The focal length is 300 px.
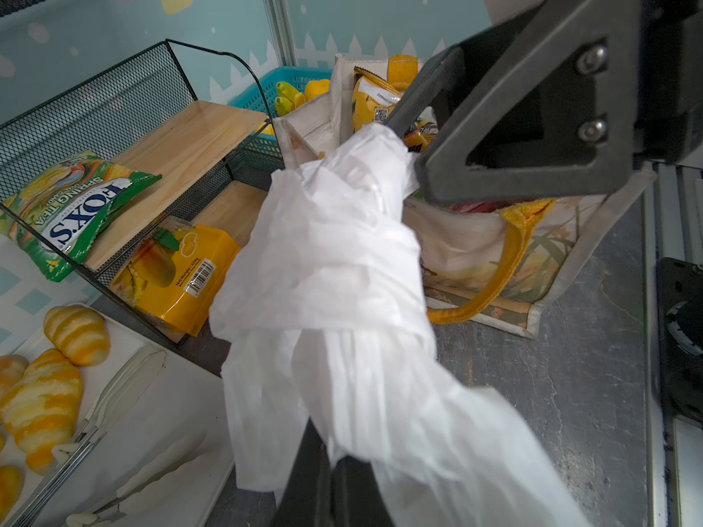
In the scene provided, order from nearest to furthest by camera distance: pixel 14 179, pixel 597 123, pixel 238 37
1. pixel 597 123
2. pixel 14 179
3. pixel 238 37

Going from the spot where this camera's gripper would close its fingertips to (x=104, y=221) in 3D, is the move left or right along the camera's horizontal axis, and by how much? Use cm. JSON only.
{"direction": "left", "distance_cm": 23.6}

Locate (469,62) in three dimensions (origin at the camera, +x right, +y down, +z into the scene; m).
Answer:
(0.056, -0.091, 0.144)

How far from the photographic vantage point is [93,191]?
11.17 inches

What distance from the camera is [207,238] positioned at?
0.392m

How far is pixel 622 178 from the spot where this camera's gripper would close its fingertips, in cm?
13.0

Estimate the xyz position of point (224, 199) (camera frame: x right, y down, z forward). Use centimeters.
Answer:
(-24.4, -11.6, 54.6)

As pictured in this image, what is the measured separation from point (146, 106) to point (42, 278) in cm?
30.2

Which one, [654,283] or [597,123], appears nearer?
[597,123]

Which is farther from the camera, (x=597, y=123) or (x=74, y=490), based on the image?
(x=74, y=490)

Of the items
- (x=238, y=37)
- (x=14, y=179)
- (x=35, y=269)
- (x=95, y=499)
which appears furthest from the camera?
(x=238, y=37)

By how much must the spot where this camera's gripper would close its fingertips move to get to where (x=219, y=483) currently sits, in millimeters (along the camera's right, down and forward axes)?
(-130, 163, 205)

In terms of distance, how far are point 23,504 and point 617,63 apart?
54.5 centimetres

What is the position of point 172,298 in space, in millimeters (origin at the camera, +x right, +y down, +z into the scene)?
(-225, 40, 353)

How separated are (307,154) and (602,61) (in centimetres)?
23.1

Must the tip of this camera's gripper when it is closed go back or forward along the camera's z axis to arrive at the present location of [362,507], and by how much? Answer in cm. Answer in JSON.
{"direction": "back", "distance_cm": 3.6}

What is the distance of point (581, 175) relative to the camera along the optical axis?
10.9 centimetres

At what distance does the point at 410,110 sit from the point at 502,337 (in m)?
0.325

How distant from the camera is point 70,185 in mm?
288

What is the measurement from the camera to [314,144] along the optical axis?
1.025 ft

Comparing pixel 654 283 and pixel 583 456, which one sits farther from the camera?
pixel 654 283

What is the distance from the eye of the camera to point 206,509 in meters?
0.290

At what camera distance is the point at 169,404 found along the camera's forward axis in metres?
0.348

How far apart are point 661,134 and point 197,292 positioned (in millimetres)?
412

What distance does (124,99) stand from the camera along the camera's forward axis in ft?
1.441

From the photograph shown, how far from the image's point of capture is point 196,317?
0.378m

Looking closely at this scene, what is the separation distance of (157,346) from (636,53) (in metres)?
0.482
